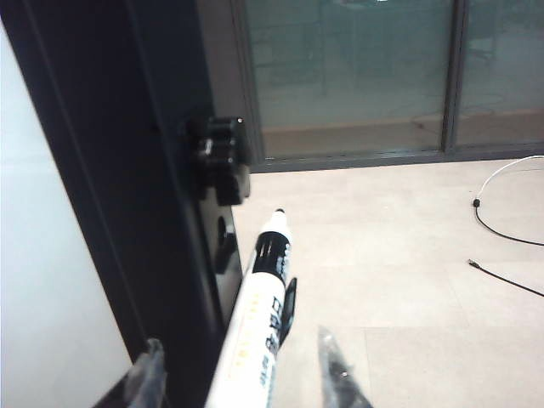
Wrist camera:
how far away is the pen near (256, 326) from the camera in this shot About 10.2 centimetres
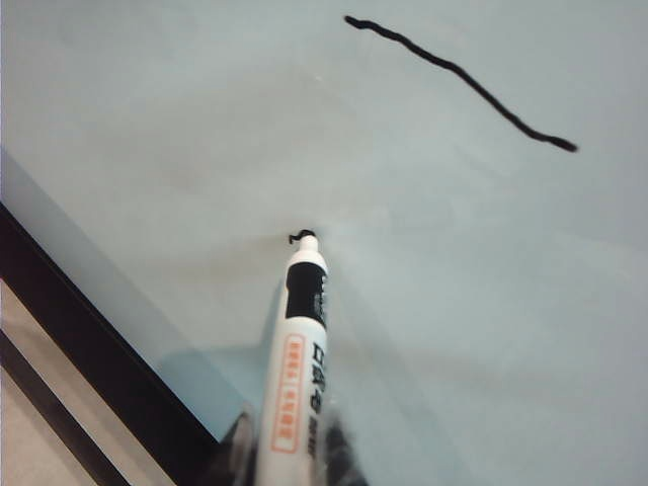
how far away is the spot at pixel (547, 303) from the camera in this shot About 13.6 centimetres
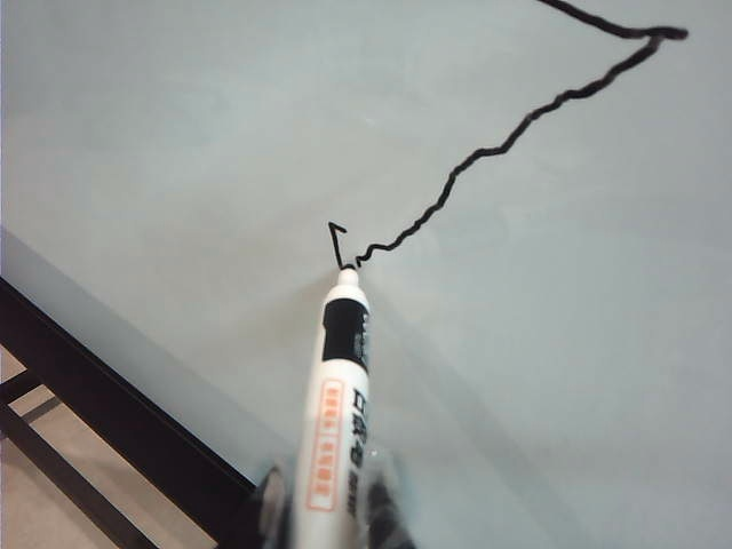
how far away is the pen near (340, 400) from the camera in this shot About 11.0 centimetres
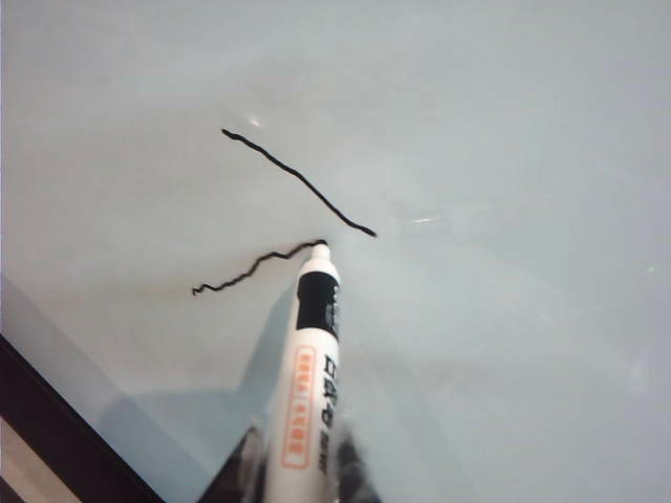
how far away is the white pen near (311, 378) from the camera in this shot About 10.7 centimetres
